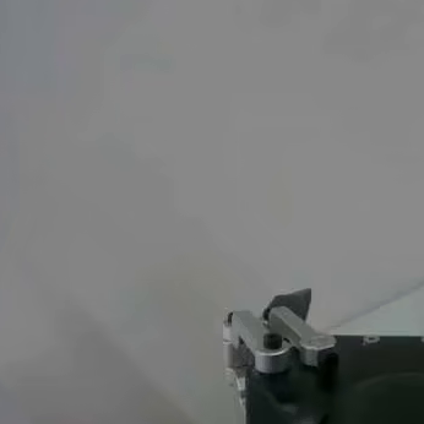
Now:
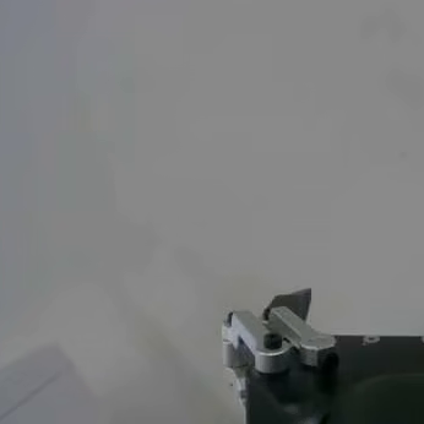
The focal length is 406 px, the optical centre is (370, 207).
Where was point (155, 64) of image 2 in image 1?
[63, 2]
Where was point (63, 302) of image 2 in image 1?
out of view
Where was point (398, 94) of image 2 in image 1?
[342, 57]
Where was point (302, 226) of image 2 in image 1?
[235, 193]
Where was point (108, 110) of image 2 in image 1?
[4, 52]
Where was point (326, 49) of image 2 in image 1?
[265, 2]
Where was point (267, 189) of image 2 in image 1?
[197, 152]
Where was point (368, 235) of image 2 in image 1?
[307, 206]
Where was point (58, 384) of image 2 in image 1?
out of view
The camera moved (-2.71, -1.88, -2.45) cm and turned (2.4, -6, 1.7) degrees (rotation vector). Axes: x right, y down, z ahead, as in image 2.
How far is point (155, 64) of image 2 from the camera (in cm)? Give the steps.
In image 1: (63, 2)
Lens distortion: small
Corrected for the turn = (63, 2) rotated by (-2.4, 6, -1.7) degrees = (125, 44)
Disparity in x = 125 - 155 = -30 px
Pixels from centre = 125 - 370 = -245 px
Depth = (focal length · move right - pixels from centre · move ahead) / disparity = (406 · (-2.71) - (-245) · (-2.45)) / (-30) = (-1100.26 - 600.25) / (-30) = -1700.51 / (-30) = 56.7 cm
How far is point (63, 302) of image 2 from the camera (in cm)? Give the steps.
In image 1: out of view, so can't triangulate
Estimated depth ≈ 60.4 cm
